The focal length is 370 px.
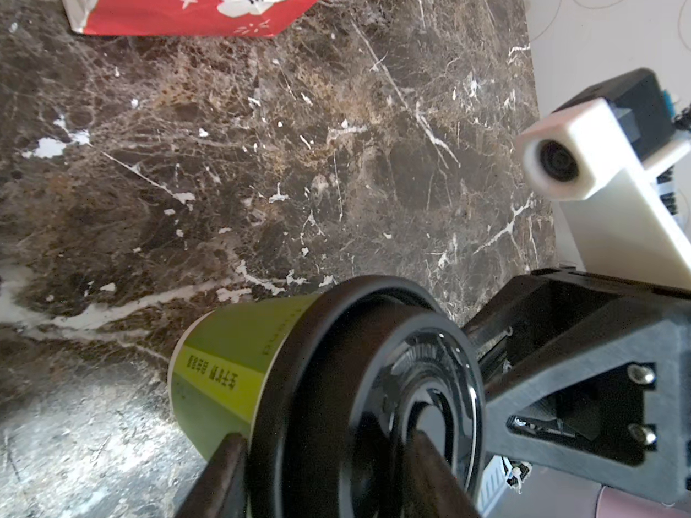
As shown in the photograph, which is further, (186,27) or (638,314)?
(186,27)

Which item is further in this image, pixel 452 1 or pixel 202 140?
pixel 452 1

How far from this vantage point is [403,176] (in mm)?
313

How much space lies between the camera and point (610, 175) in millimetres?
141

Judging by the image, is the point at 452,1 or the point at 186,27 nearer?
the point at 186,27

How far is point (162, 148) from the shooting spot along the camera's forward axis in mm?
172

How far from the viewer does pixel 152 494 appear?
166 millimetres

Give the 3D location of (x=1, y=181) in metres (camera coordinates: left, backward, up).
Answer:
(0.129, -0.130, 0.028)

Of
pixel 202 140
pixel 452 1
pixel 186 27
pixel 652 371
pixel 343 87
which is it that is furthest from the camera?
pixel 452 1

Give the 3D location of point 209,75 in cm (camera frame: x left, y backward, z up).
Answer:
(7.3, -19.1, 9.3)

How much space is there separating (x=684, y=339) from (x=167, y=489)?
21.4cm

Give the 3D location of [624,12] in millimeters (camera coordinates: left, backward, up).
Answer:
(-388, -533, 325)

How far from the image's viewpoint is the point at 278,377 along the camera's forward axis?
92mm

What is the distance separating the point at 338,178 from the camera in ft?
0.845

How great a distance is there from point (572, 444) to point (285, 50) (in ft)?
0.784

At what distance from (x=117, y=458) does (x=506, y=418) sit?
159 millimetres

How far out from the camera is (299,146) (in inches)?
9.18

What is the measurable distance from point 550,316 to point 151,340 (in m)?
0.191

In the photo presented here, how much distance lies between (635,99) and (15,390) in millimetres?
251

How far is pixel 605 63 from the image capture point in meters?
0.560

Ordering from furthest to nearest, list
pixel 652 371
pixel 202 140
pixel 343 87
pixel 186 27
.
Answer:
pixel 343 87 > pixel 202 140 > pixel 186 27 > pixel 652 371

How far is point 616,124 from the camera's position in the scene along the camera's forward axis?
0.137 meters

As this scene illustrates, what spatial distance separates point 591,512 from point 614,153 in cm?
68.9
